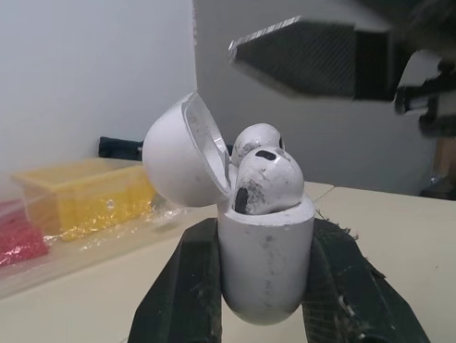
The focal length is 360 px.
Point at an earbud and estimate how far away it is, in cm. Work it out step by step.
Pixel: (270, 183)
Opposite edges: (268, 146), (268, 213)
Apparent span = 213 - 146 = 67 px
Real span: about 1.4 cm
Depth = focal length * real span / apparent span = 360 * 1.4 / 67 = 7.5 cm
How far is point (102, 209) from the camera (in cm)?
46.2
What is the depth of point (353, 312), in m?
0.060
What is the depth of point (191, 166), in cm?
7.1
